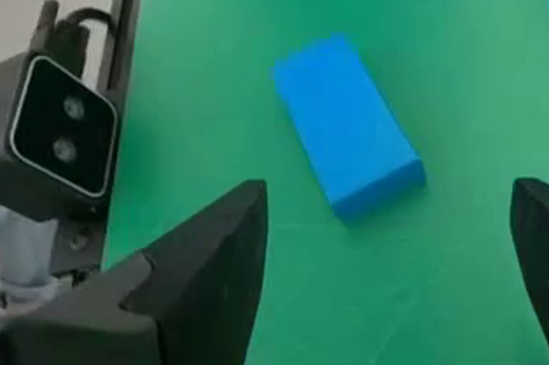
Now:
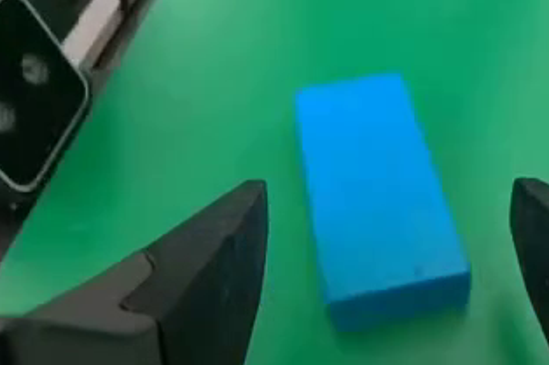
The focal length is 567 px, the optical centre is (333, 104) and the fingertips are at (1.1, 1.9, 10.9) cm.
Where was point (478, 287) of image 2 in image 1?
[430, 169]
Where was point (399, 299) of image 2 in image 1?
[377, 190]
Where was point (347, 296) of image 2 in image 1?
[341, 198]
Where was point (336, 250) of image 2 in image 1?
[328, 171]
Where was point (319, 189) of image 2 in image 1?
[307, 137]
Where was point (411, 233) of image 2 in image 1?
[375, 144]
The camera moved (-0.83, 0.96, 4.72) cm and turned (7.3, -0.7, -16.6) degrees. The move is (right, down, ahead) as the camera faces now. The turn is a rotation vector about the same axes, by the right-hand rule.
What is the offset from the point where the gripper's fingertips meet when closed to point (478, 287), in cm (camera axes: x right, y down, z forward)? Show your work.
In image 1: (430, 169)
Lens distortion: small
With the camera's turn undone = (430, 169) rotated by (-7.3, 0.7, 16.6) degrees = (406, 270)
Disparity in x = 406 - 478 = -72 px
Pixels from centre = 406 - 333 = 73 px
Depth = (focal length * move right - pixels from centre * move ahead) / disparity = (567 * (-0.83) - 73 * 4.72) / (-72) = (-470.61 - 344.56) / (-72) = -815.17 / (-72) = 11.3 cm
Right of the camera = (x - centre x) * depth / focal length = (478 - 333) * 11.3 / 567 = 2.9 cm
Down from the camera = (y - centre y) * depth / focal length = (287 - 104) * 11.3 / 567 = 3.6 cm
Offset = (right, down, depth) - fingertips = (2.9, 3.6, 11.3) - (1.1, 1.9, 10.9) = (1.8, 1.7, 0.4) cm
Is that point where the fingertips would close? no
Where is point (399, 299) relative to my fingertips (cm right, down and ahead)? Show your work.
In image 1: (377, 190)
Lens distortion: small
With the camera's turn undone = (377, 190) rotated by (-7.3, 0.7, 16.6) degrees = (347, 275)
Disparity in x = 347 - 399 = -52 px
Pixels from centre = 347 - 333 = 14 px
Depth = (focal length * move right - pixels from centre * move ahead) / disparity = (567 * (-0.83) - 14 * 4.72) / (-52) = (-470.61 - 66.08) / (-52) = -536.69 / (-52) = 10.3 cm
Right of the camera = (x - centre x) * depth / focal length = (399 - 333) * 10.3 / 567 = 1.2 cm
Down from the camera = (y - centre y) * depth / focal length = (299 - 104) * 10.3 / 567 = 3.5 cm
Offset = (right, down, depth) - fingertips = (1.2, 3.5, 10.3) - (1.1, 1.9, 10.9) = (0.1, 1.6, -0.6) cm
Is that point where the fingertips would close? maybe
